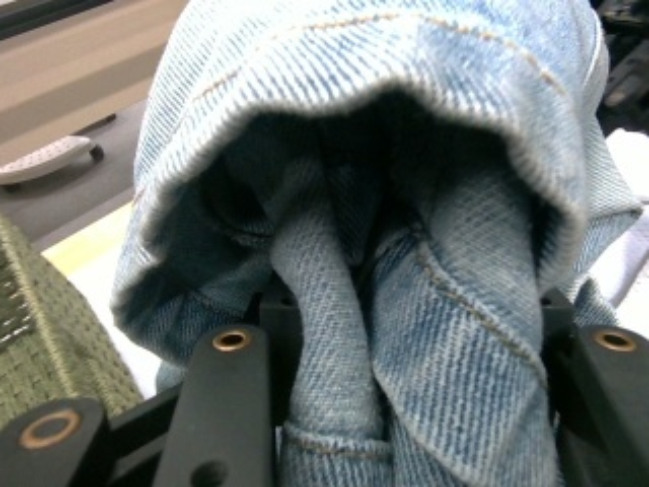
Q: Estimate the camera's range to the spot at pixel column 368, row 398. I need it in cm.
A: Around 6.9 centimeters.
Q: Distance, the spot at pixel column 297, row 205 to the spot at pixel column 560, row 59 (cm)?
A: I get 4.8 centimeters.
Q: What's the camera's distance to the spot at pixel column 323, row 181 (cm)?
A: Looks like 8.0 centimeters.
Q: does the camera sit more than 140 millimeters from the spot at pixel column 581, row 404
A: No
